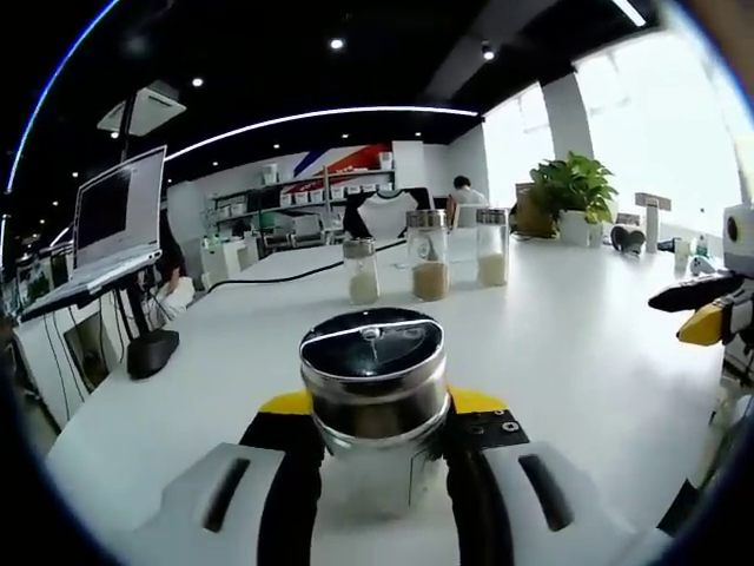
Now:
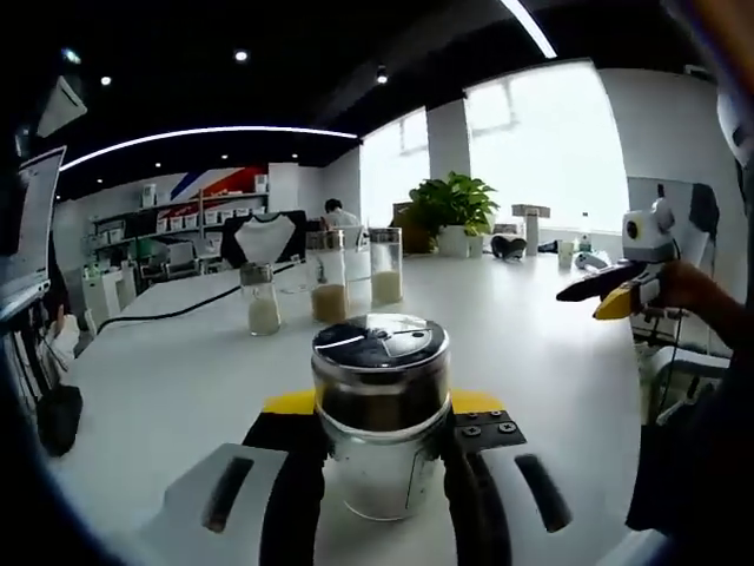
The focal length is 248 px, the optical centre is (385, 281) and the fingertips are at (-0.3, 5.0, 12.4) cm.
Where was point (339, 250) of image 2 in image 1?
[440, 229]
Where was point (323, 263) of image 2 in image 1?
[431, 241]
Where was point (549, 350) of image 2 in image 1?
[643, 362]
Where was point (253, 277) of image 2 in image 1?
[356, 251]
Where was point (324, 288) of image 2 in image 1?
[424, 266]
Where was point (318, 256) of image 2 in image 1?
[421, 234]
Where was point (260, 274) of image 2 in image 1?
[363, 248]
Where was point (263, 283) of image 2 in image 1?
[366, 257]
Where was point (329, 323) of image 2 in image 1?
[425, 300]
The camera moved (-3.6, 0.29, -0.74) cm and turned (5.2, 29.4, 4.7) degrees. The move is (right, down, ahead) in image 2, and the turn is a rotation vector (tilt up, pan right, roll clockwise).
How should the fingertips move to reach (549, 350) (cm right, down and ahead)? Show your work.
Same point in image 1: (643, 362)
Lens distortion: too large to triangulate
Depth ≈ 21.3 cm
Right of the camera ≈ 17.3 cm
Down from the camera ≈ 7.3 cm
From the fingertips = (right, down, depth) - fingertips = (17.3, 7.3, 21.3) - (-0.3, 5.0, 12.4) = (17.6, 2.3, 8.9) cm
Would closing now pinch that exact spot? no
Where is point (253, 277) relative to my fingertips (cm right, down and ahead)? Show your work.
Same point in image 1: (356, 251)
Lens distortion: too large to triangulate
Depth ≈ 26.8 cm
Right of the camera ≈ -15.9 cm
Down from the camera ≈ -0.4 cm
From the fingertips = (right, down, depth) - fingertips = (-15.9, -0.4, 26.8) - (-0.3, 5.0, 12.4) = (-15.6, -5.4, 14.4) cm
Would closing now pinch that exact spot? no
